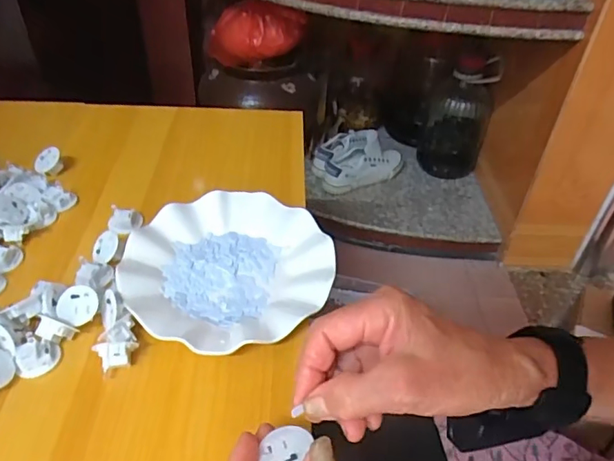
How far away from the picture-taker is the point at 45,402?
1.211ft

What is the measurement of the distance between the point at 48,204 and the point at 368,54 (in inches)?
37.86

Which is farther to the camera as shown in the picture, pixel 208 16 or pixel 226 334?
pixel 208 16

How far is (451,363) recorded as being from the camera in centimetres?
26.8

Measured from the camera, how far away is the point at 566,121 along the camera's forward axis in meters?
0.962

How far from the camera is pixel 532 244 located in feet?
3.817

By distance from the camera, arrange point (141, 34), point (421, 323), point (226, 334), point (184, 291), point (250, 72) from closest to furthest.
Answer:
point (421, 323), point (226, 334), point (184, 291), point (250, 72), point (141, 34)

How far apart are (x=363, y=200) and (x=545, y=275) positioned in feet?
1.519

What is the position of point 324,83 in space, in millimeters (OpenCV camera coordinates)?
(49, -412, 1425)

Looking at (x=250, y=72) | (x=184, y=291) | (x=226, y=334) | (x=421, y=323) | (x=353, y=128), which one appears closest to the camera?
(x=421, y=323)

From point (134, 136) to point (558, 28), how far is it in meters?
0.725

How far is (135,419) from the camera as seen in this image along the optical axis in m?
0.364

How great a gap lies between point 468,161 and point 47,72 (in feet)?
3.616

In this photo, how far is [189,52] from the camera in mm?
1382

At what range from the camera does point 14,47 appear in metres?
0.736

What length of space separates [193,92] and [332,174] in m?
0.509

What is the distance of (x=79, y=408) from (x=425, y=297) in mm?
897

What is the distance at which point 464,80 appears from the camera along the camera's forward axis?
1.207 m

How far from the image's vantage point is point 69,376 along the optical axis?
38.5 cm

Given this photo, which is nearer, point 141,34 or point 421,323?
point 421,323

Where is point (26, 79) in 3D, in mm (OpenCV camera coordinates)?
(-430, -232, 781)

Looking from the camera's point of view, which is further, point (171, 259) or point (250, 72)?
point (250, 72)

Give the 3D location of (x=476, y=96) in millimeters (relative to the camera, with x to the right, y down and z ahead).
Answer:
(405, -319, 1220)
